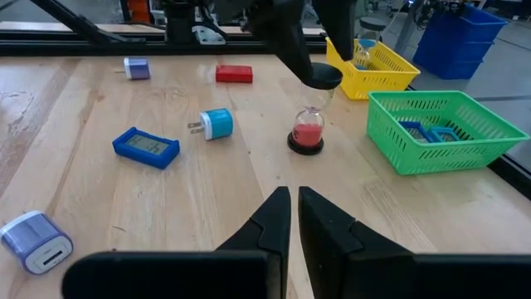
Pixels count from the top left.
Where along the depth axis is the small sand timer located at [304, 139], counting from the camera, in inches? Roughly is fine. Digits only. 13
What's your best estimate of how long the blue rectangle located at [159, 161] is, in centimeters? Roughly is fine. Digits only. 7
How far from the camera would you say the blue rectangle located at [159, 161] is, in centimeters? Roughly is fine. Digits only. 28
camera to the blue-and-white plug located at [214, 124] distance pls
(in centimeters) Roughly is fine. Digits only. 32
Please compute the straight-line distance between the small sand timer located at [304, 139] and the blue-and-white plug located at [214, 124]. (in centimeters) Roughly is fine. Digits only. 11
